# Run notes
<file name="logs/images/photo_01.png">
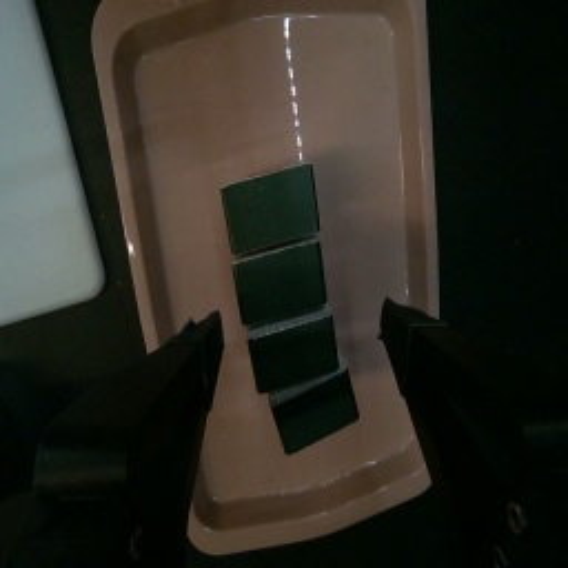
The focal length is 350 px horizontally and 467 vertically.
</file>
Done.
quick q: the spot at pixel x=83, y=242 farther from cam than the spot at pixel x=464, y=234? No
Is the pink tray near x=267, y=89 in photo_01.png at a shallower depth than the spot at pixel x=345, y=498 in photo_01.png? Yes
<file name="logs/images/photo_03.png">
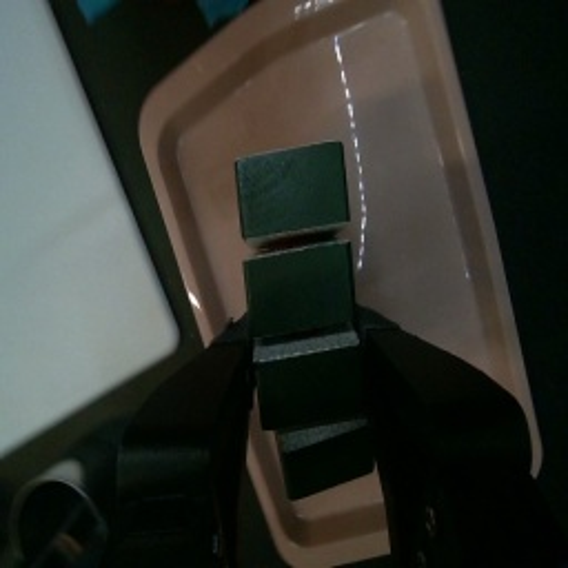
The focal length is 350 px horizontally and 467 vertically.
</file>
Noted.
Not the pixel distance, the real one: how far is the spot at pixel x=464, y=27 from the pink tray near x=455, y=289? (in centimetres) Approximately 10.0 centimetres.
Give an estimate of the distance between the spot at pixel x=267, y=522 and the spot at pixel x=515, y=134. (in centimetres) They're about 21.9 centimetres apart.
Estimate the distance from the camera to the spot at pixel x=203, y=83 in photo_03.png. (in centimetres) 18.0 centimetres.
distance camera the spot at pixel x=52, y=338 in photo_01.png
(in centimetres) Its depth is about 17.9 centimetres.
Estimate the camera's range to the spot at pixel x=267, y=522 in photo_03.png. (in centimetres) Depth: 21.9 centimetres.
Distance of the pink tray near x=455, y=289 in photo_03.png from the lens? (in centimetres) 18.9 centimetres, roughly.
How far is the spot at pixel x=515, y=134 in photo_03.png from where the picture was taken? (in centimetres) I'd say 17.7 centimetres.
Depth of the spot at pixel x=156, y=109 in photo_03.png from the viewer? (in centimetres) The spot at pixel x=156, y=109 in photo_03.png sits about 18.4 centimetres away.
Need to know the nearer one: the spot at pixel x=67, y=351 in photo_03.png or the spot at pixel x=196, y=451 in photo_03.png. The spot at pixel x=196, y=451 in photo_03.png.
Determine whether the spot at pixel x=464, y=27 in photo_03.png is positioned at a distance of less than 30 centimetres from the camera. Yes
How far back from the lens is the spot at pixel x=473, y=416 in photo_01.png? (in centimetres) Somewhere near 8.8 centimetres.
